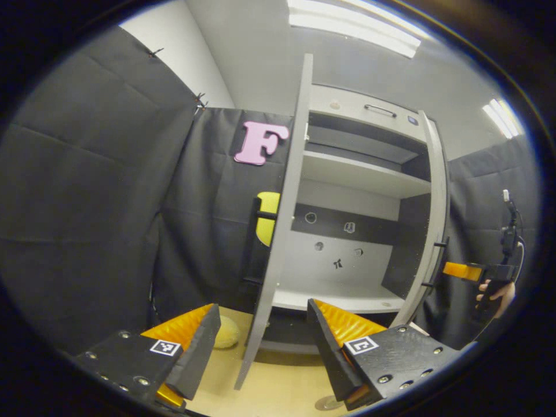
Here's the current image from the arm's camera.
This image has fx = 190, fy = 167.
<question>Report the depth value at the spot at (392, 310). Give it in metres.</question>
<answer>0.411 metres</answer>
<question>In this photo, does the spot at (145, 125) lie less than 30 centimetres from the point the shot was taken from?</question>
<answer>No</answer>
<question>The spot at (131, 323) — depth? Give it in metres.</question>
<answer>0.538 metres</answer>
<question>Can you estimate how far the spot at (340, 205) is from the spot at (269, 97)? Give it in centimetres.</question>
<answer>276.1 centimetres</answer>
